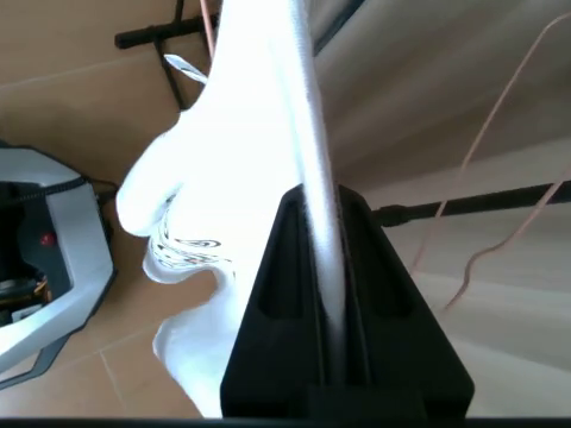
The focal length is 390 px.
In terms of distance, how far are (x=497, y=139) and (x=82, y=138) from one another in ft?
3.54

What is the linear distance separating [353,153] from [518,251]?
502 millimetres

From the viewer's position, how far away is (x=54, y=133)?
1106mm

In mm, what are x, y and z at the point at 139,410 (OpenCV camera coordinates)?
(-458, 618, 1206)

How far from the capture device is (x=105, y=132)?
1156mm

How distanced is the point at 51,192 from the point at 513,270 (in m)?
0.98

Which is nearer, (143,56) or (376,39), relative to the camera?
(376,39)

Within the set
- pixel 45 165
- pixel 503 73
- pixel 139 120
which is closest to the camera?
pixel 503 73

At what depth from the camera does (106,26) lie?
1.17 metres

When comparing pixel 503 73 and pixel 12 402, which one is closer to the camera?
pixel 503 73

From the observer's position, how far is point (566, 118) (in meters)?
0.53

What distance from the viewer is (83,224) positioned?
0.91 meters

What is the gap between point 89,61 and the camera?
3.767 ft

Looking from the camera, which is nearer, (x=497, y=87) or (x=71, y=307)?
(x=497, y=87)

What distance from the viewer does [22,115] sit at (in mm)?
1077

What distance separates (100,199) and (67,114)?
1.079ft

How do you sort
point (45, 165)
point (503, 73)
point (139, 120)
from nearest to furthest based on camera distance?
1. point (503, 73)
2. point (45, 165)
3. point (139, 120)

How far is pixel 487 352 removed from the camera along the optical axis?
31.68 inches

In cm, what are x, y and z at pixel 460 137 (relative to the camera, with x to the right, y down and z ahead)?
(32.8, -14.4, 71.1)

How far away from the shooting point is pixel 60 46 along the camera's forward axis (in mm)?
1118

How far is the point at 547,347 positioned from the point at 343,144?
686 mm

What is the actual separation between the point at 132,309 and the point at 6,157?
0.58m

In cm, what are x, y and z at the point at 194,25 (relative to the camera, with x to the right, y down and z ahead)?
(-29.9, -62.1, 125.8)
